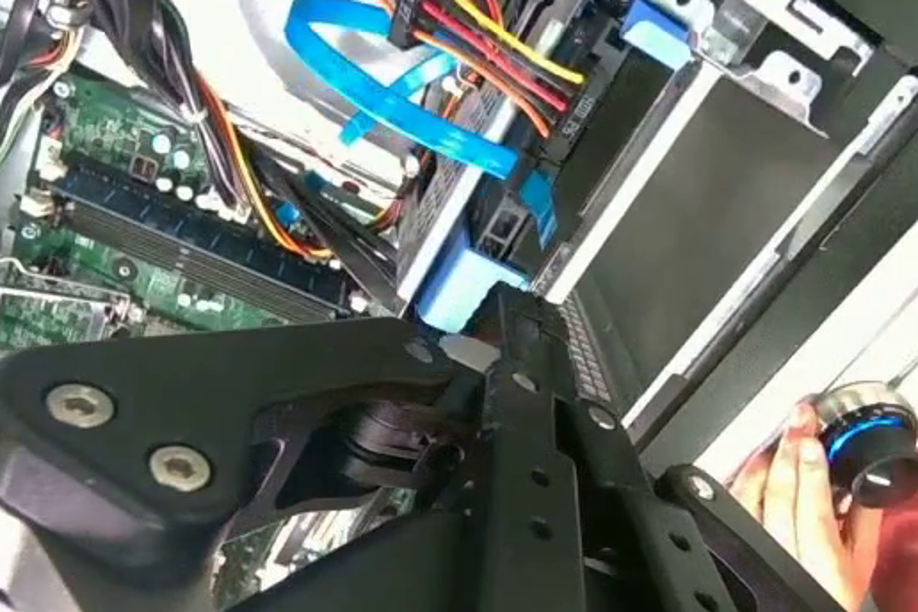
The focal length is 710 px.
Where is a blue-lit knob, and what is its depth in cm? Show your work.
Pixel: (865, 447)
Opposite edges: (856, 381), (887, 505)
Span in the image = sqrt((887 - 856)^2 + (505 - 381)^2) = 128 px
Actual span: about 7.6 cm
Distance = focal length * actual span / span in the image = 710 * 7.6 / 128 = 42.2 cm
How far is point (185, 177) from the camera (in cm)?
31.8
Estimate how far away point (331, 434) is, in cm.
10.8
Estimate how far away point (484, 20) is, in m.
0.168
